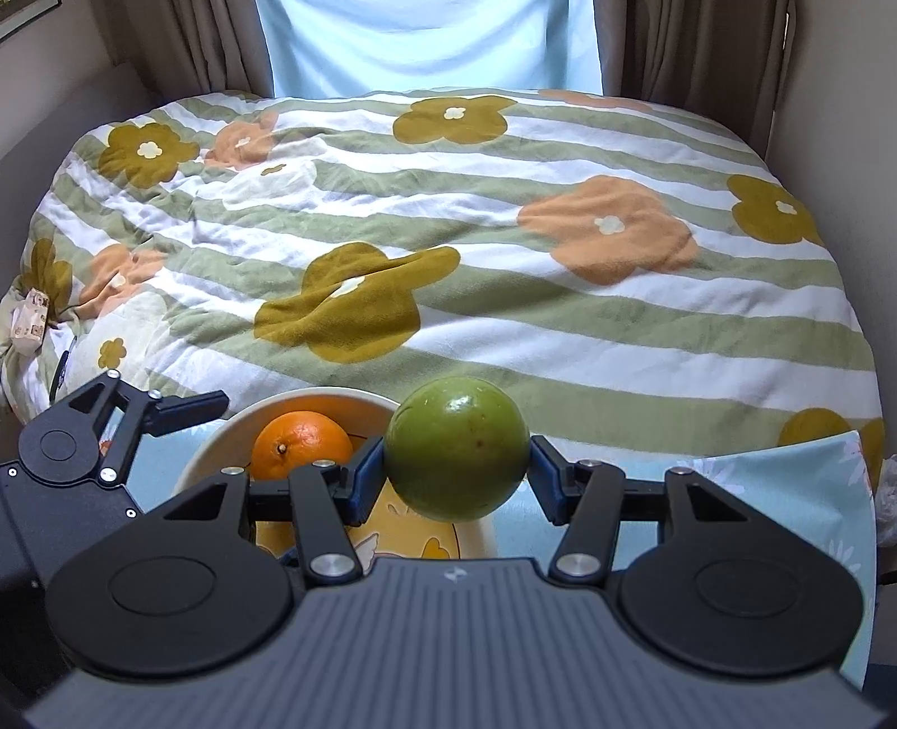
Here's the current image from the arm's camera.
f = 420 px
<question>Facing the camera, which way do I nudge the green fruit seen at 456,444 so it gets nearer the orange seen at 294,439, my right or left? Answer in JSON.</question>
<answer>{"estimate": "right"}</answer>
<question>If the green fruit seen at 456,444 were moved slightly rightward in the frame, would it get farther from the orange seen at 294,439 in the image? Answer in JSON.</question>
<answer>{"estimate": "yes"}</answer>
